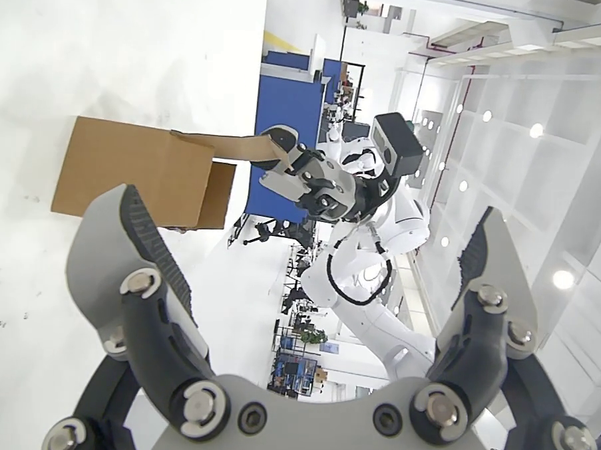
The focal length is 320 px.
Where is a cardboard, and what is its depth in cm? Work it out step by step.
Location: (184, 188)
Opposite edges: (163, 226), (174, 131)
Size in pixels = √((174 - 163)² + (226 - 131)²) = 96 px
Physical size ≈ 8.2 cm
Distance = focal length · physical size / size in pixels = 320 · 8.2 / 96 = 27.3 cm
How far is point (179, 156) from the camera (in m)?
0.277
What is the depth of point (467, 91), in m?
6.918
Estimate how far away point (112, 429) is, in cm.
6.9
